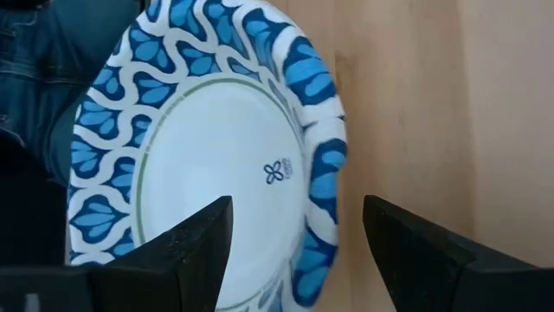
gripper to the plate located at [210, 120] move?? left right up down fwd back 4.6 cm left, 2.0 cm up and 5.8 cm forward
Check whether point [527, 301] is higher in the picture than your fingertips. no
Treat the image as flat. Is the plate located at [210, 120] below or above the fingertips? above
